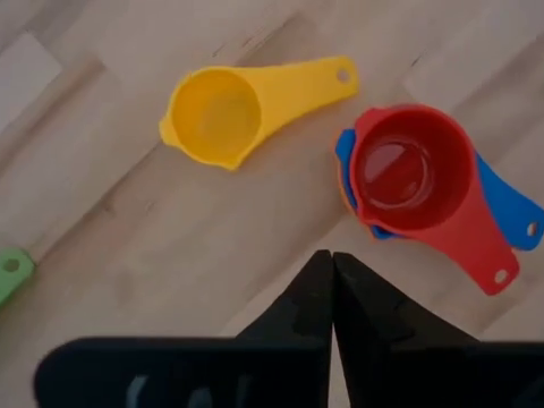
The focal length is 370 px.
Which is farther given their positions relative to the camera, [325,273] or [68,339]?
[68,339]

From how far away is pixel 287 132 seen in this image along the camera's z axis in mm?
281

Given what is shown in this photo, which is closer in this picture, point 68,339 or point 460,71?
point 460,71

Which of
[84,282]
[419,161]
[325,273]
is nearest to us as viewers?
[325,273]

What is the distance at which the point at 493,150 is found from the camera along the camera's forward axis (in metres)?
0.264

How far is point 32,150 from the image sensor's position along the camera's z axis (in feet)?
0.997

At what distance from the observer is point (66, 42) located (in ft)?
0.972

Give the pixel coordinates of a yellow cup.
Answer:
[215,113]

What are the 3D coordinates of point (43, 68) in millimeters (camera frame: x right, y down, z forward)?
(-177, -105, 299)

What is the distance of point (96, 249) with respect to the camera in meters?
0.302

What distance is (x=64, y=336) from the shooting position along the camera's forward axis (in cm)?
30.9

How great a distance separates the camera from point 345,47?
0.273 metres

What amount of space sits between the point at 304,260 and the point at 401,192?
0.295ft

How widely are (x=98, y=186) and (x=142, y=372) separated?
0.293 meters

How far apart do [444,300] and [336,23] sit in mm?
228

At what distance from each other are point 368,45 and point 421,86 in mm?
50

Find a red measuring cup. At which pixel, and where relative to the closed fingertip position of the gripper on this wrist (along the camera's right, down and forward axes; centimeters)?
(408, 170), offset (7.7, -4.4, 14.3)

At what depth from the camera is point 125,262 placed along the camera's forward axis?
30.0 cm

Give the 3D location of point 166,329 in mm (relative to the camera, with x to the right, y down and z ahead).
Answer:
(-84, 100, 299)
